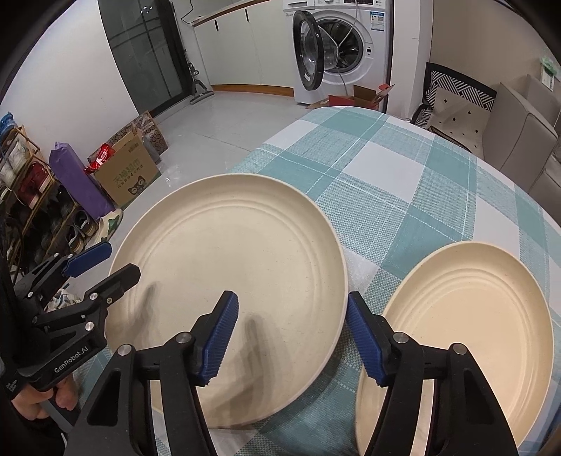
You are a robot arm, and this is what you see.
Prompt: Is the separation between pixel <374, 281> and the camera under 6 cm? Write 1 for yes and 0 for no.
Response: 0

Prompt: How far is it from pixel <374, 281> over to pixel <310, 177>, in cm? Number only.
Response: 12.0

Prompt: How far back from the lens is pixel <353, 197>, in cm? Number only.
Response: 19.0

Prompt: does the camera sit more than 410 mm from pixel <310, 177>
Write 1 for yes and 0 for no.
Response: 0

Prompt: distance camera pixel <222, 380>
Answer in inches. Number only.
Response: 4.6

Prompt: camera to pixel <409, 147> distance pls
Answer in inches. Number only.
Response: 8.9

